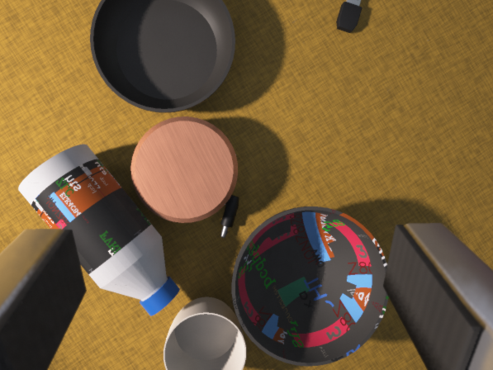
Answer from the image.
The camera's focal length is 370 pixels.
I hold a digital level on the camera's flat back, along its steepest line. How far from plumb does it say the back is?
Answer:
84°.
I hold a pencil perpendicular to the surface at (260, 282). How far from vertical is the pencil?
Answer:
44°.
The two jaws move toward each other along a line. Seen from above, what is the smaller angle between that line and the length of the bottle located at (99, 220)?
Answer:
52°.
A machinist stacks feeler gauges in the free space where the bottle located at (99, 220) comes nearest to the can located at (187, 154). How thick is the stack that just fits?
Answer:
0.6 centimeters.
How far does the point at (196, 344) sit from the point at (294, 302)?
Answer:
9.4 centimeters.
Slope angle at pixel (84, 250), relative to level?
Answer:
25°.
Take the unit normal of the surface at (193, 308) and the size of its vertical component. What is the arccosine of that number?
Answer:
88°.
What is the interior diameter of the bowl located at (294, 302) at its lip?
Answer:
11.5 centimeters.
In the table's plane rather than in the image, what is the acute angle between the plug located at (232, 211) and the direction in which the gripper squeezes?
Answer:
73°.
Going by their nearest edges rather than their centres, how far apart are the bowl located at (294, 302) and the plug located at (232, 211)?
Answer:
2.6 centimeters.
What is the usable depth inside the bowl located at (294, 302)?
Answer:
5.1 centimeters.
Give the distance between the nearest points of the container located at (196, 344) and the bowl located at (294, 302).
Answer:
0.5 centimeters.
